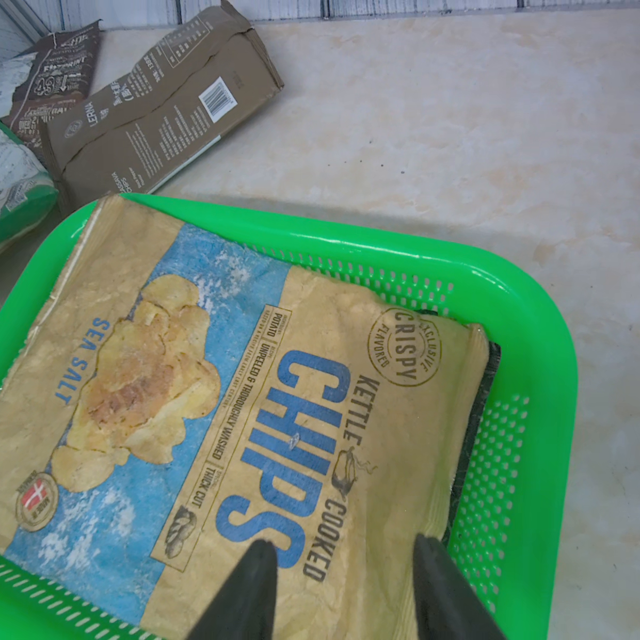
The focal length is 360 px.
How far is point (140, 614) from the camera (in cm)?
18.8
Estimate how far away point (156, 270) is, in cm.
23.7
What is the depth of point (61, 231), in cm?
27.9
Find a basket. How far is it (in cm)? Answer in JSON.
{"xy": [450, 278], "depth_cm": 21.3}
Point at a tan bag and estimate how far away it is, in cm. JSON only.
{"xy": [265, 409], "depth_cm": 21.1}
